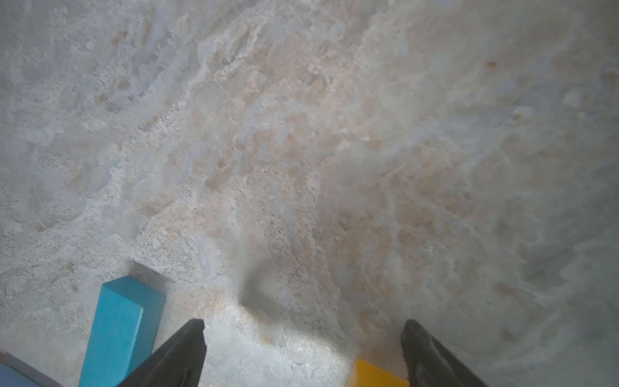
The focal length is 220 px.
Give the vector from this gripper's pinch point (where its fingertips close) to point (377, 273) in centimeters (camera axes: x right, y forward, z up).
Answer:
(3.5, 0.5, 2.1)

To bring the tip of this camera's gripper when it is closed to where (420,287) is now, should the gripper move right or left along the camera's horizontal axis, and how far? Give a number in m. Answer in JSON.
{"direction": "right", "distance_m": 0.053}

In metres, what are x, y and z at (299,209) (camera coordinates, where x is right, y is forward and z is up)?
(0.000, 0.108, -0.002)

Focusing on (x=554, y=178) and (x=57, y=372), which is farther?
(x=57, y=372)

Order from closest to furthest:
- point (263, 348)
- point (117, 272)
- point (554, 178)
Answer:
point (554, 178), point (263, 348), point (117, 272)

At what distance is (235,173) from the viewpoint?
0.115m

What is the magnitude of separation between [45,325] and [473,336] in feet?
0.839

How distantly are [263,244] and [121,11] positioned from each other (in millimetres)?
154

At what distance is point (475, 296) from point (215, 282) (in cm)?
12.3

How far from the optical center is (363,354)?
10.2cm

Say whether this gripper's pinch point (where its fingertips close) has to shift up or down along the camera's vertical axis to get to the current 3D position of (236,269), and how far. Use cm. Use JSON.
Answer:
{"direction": "up", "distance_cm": 1.9}

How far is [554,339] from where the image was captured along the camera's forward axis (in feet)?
0.281

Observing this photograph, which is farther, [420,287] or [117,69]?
[117,69]

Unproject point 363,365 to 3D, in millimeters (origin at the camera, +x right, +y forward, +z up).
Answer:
(29, 100, -69)

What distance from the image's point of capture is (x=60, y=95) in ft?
0.461

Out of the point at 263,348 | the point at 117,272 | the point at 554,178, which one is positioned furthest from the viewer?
the point at 117,272

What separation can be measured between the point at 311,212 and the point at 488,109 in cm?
8.5

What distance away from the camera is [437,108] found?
0.307ft

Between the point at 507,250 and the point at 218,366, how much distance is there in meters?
0.149

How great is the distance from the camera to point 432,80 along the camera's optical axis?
94 millimetres

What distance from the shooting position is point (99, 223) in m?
0.136

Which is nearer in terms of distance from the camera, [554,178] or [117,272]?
[554,178]

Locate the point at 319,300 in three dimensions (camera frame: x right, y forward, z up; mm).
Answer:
(9, 106, -44)

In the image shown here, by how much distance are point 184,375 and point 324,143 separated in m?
0.105

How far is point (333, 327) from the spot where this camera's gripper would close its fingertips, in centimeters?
1.9

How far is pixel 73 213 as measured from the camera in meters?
0.140

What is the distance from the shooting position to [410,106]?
3.77 inches
